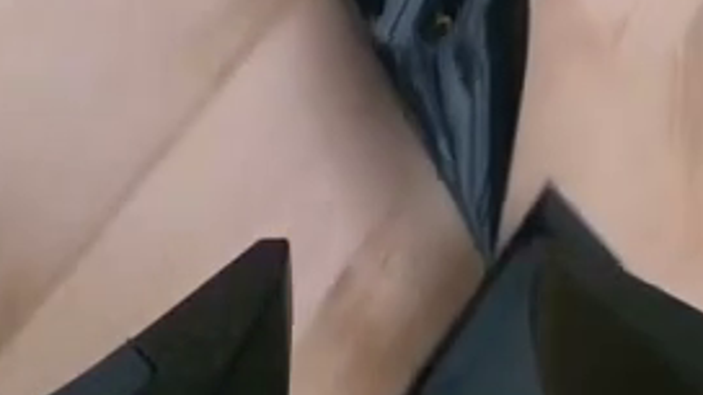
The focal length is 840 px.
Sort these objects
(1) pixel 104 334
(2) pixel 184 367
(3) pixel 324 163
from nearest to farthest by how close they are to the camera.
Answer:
1. (2) pixel 184 367
2. (1) pixel 104 334
3. (3) pixel 324 163

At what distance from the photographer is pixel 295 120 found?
18.3 centimetres

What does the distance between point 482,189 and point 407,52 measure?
0.03m

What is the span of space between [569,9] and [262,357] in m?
0.17

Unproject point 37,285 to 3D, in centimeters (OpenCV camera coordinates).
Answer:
(-5.9, 1.6, 15.7)

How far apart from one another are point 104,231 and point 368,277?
5.9 centimetres

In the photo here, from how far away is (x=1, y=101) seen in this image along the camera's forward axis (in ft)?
0.51

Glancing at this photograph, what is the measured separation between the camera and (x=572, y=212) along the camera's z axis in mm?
200

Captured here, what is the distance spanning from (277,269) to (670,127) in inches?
6.81

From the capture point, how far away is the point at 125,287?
16.4 cm

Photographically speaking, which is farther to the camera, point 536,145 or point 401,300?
point 536,145

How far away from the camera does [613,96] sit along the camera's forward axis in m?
0.23

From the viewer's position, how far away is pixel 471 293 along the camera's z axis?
201 millimetres

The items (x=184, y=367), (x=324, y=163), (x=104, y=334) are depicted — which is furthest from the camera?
(x=324, y=163)

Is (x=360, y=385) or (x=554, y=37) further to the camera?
(x=554, y=37)

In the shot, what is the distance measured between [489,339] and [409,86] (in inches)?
2.40

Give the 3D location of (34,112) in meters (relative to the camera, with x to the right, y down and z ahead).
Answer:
(-0.060, -0.016, 0.158)

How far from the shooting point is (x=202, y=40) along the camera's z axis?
6.83 inches

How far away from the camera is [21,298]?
15.5cm

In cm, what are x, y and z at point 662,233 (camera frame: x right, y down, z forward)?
(8.5, 1.0, 23.2)

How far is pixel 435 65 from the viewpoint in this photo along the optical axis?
6.95 inches

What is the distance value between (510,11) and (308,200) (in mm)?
63
